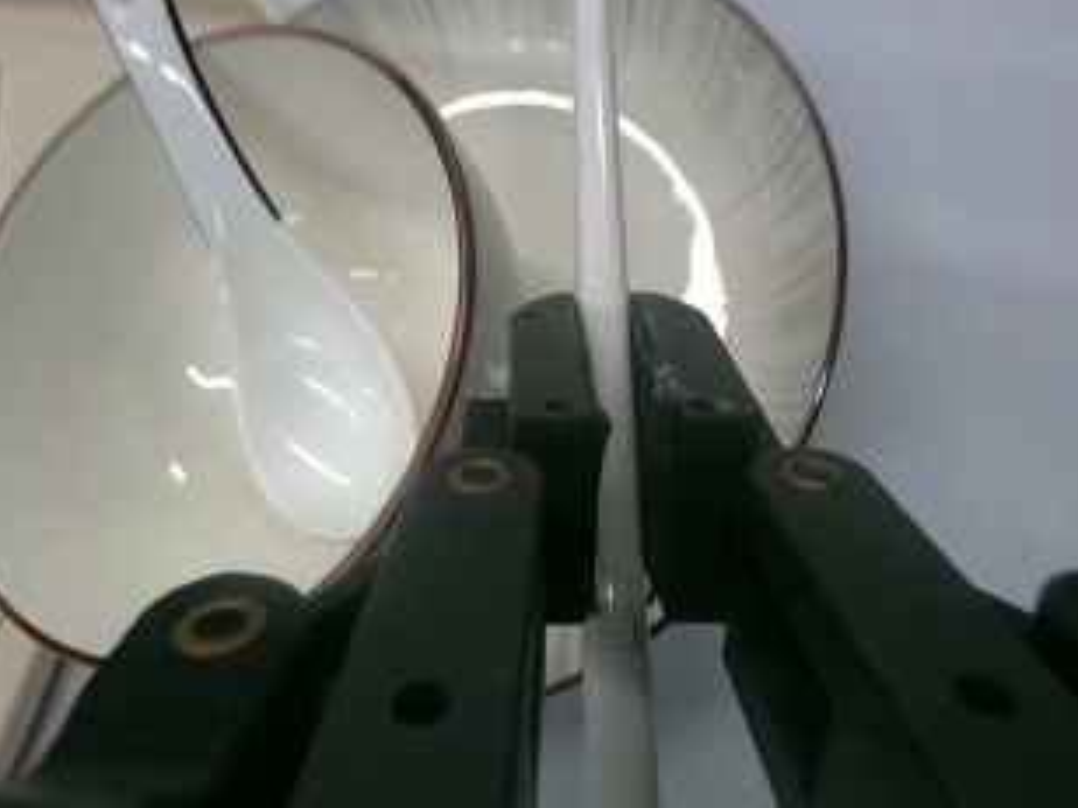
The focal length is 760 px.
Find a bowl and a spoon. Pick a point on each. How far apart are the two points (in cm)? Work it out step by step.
Bowl: at (110, 501), depth ~ 15.6 cm
Spoon: at (327, 414), depth ~ 16.3 cm
Gap in the image plane ~ 4.6 cm
Depth gap = 16.3 - 15.6 = 0.7 cm
Distance = sqrt(gap in the image plane**2 + depth gap**2) = sqrt(4.6**2 + 0.7**2) = 4.7 cm
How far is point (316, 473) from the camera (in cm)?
16.4
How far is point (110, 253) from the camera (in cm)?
16.3
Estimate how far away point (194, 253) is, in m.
0.168
